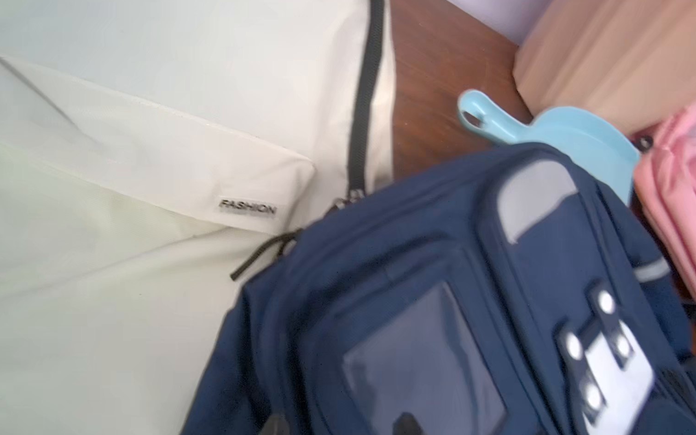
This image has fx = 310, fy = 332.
Q1. Please report the distance between the lens and the navy backpack near <421, 278>. Use millimeters. Tell me briefly.
A1. I'd estimate 149 millimeters.

Q2. Measure how far point <365, 280> and the navy backpack near <421, 278> are from each other. Use millimeters. Tell me briefly.
A2. It's about 29 millimeters.

Q3. What distance is there between point <467, 316> and point <66, 371> (millimeters)? Tell me briefly.
A3. Estimated: 206 millimeters.

Q4. Point <467, 316> is it farther from camera than point <296, 204>?
A4. no

Q5. What's the straight distance from point <296, 204> over to point <520, 19> (millimeters)? Tell me briefly.
A5. 410 millimeters

